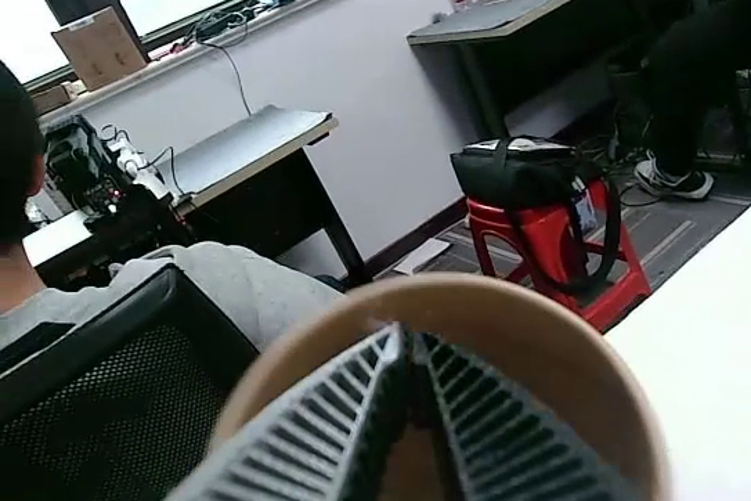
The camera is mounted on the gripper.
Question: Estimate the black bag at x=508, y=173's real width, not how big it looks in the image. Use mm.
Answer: 229 mm or so.

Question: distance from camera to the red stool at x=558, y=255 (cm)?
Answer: Maybe 142.4 cm.

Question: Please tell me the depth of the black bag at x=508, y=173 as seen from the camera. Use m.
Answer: About 1.370 m from the camera.

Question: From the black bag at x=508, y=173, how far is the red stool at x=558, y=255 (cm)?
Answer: It comes to 22.4 cm.

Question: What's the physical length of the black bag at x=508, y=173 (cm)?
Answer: 39.7 cm end to end.

